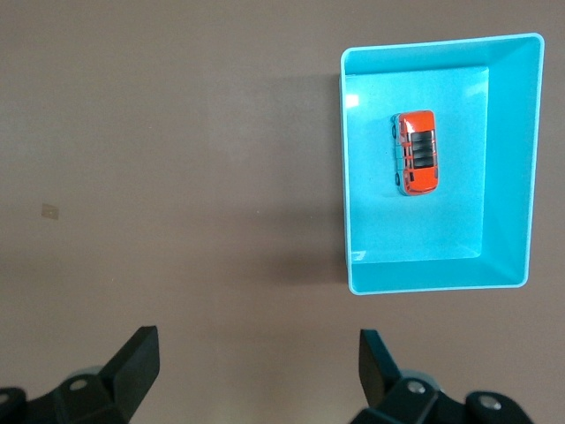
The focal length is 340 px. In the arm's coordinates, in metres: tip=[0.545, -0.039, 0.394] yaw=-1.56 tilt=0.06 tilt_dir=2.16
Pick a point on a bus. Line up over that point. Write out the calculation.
Bus: at (417, 153)
Spot straight below the gripper: (288, 213)
Offset right in the picture ≈ 0.182 m
Offset up in the picture ≈ 0.093 m
Picture right, in the arm's axes = (cos(yaw), sin(yaw)) = (cos(-1.56), sin(-1.56)) = (0.011, -1.000)
Picture up, in the arm's axes = (-sin(yaw), cos(yaw)) = (1.000, 0.011)
Move = offset right × picture right + offset up × picture up = 0.182 × (0.011, -1.000) + 0.093 × (1.000, 0.011) = (0.095, -0.181) m
Target = tip + move = (0.545, -0.039) + (0.095, -0.181) = (0.640, -0.220) m
Length of the move = √(0.095² + (-0.181)²) = 0.204 m
Already lined up (within 0.02 m)? 0.204 ≥ 0.02, so no
